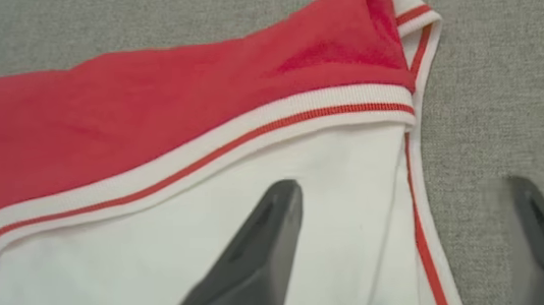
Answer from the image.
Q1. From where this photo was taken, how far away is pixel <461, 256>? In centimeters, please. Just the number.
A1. 15.6

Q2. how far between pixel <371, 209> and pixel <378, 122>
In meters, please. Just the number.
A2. 0.031

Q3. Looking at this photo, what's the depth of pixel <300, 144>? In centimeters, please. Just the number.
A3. 18.0

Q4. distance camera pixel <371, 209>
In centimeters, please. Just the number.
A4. 16.5

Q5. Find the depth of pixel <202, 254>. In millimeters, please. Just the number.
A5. 177

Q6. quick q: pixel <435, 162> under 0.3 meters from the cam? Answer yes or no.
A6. yes

